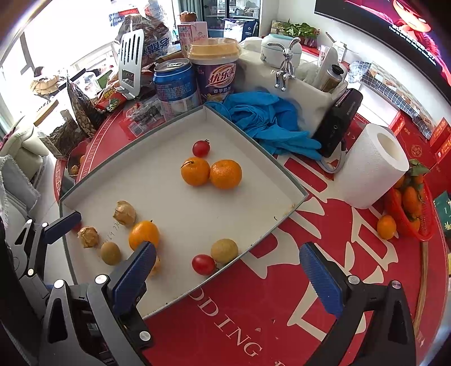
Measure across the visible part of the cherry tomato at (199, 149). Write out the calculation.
Physical size ≈ 2.4 cm
Endpoints: (192, 149), (210, 149)
Apparent size = 210 - 192 = 18 px
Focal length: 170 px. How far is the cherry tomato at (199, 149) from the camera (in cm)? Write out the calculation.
Depth = focal length · physical size / apparent size = 170 · 2.4 / 18 = 22.7 cm
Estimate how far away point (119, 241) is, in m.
0.182
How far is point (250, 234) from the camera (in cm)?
19.1
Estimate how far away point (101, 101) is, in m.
0.302
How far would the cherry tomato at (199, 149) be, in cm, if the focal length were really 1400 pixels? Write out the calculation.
Depth = focal length · physical size / apparent size = 1400 · 2.4 / 18 = 186.7 cm
